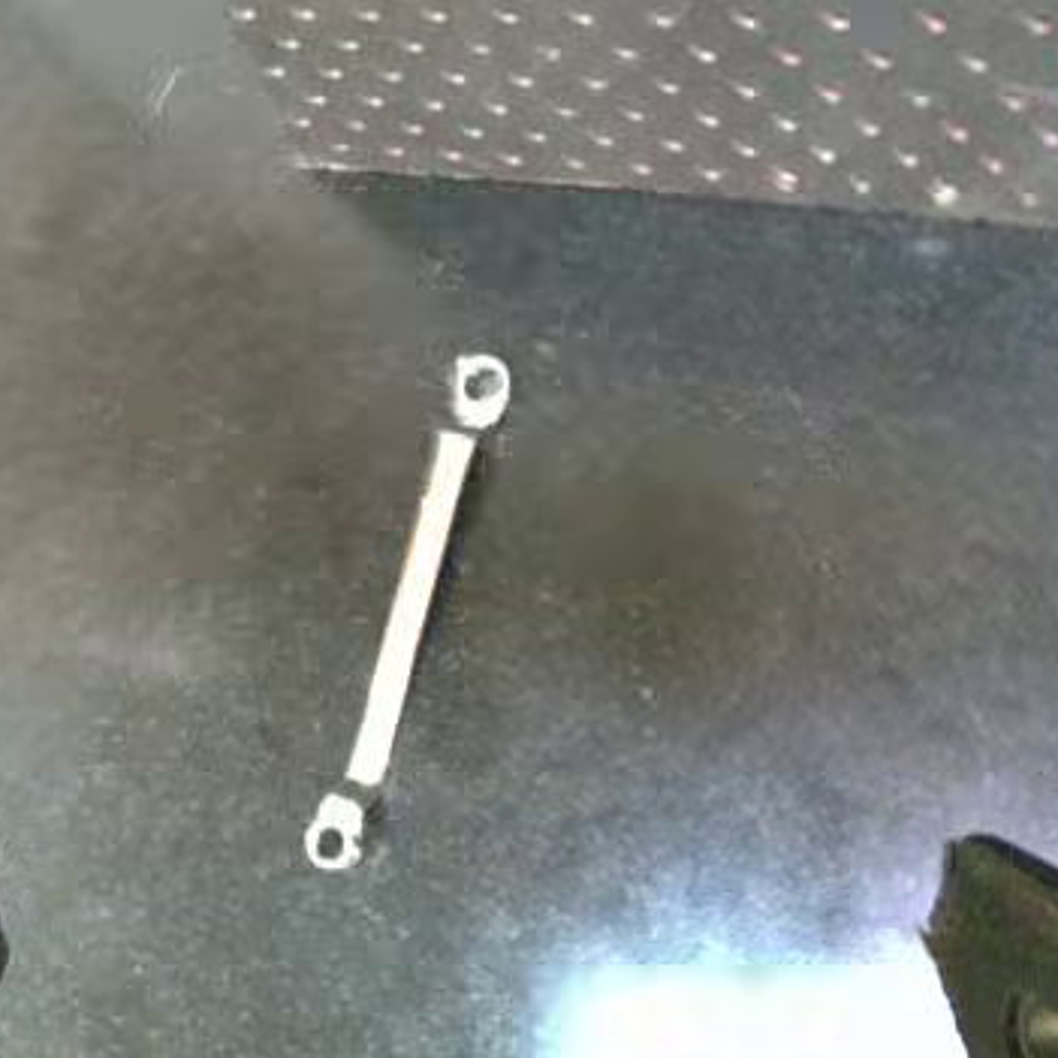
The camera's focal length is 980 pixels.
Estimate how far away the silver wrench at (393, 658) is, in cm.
37.1
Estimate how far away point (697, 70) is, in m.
0.286
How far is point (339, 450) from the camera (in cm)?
40.2
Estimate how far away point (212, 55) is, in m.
0.486
